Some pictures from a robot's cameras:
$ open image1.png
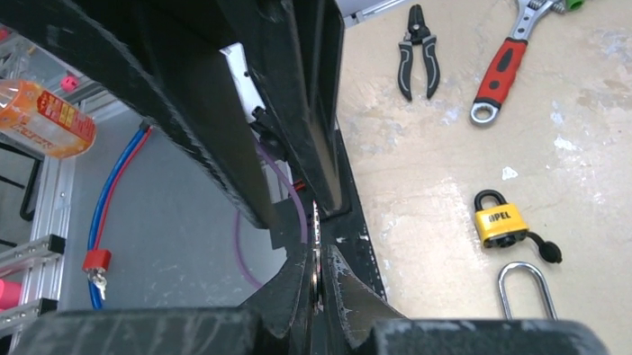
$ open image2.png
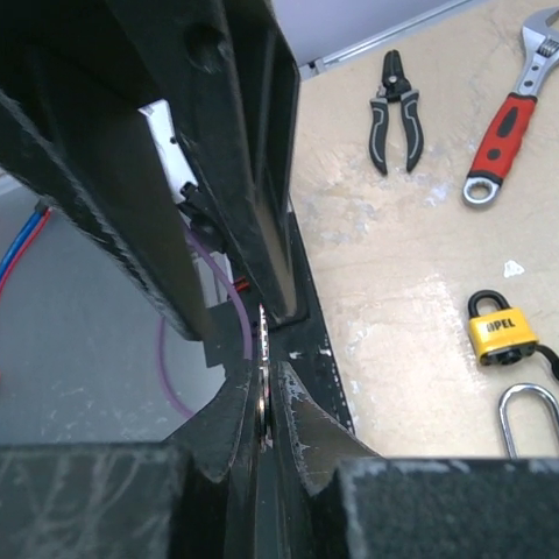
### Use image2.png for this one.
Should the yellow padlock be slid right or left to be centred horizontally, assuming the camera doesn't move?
left

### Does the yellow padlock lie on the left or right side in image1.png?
right

